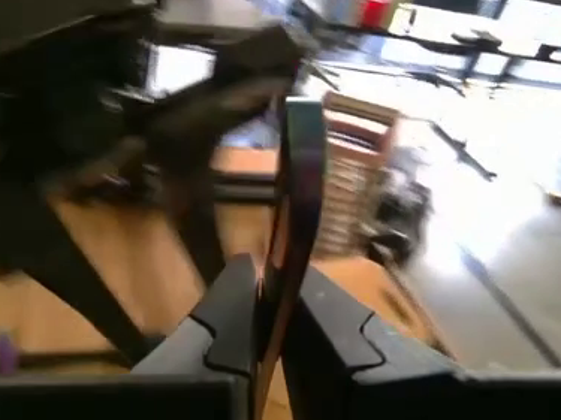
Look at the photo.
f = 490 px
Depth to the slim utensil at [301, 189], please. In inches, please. about 2.5 in
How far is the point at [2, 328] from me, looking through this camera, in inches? about 20.3 in
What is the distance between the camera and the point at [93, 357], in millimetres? about 515 mm
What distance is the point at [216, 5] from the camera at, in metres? about 1.283 m
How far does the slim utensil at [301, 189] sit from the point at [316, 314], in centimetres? about 2.2 cm
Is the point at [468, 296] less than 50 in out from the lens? no
